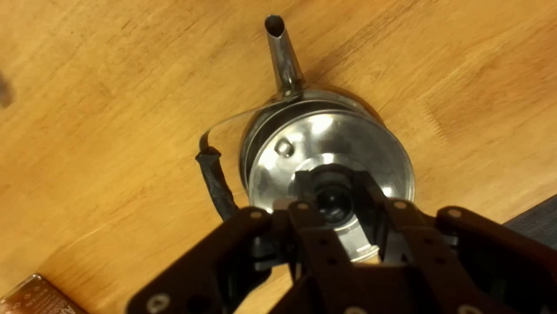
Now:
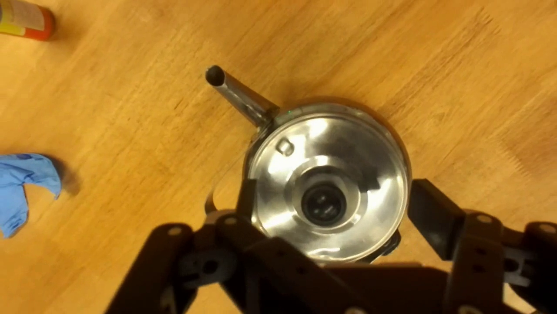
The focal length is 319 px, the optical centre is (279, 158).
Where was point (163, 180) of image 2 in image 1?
[104, 102]
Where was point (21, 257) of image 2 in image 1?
out of view
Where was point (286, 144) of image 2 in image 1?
moved
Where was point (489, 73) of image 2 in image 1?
[424, 39]
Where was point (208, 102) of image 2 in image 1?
[158, 27]
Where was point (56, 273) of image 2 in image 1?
out of view
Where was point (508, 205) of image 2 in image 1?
[424, 165]
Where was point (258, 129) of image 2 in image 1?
moved
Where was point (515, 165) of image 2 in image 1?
[435, 128]
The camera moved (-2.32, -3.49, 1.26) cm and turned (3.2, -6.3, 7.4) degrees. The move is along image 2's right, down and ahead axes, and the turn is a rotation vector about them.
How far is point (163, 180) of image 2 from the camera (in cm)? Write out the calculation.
Match in image 1: (104, 102)
Lens distortion: small
With the camera's turn undone = (104, 102) rotated by (-3.2, 6.3, -7.4) degrees = (144, 142)
Shift in y = 142 - 180 = -38 px
Pixels from centre = 142 - 158 = -16 px
Depth = (focal length * move down - pixels from centre * move ahead) / shift = (319 * (-3.49) - (-16) * 1.26) / (-38) = (-1113.31 - (-20.16)) / (-38) = -1093.15 / (-38) = 28.8 cm
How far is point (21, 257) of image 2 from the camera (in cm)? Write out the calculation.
Match in image 1: out of view, so can't triangulate
Depth ~ 32.9 cm
